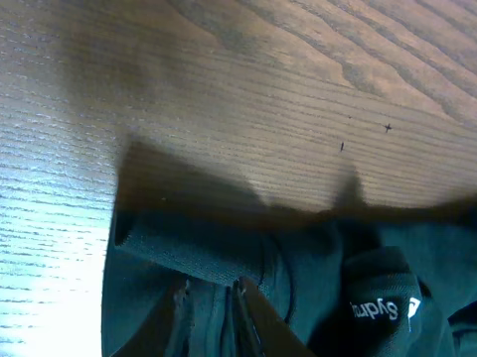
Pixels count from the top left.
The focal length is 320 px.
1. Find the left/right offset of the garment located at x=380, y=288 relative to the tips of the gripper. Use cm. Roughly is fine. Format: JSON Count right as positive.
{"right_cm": 9}
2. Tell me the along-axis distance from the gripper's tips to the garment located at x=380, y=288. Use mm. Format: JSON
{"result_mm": 64}
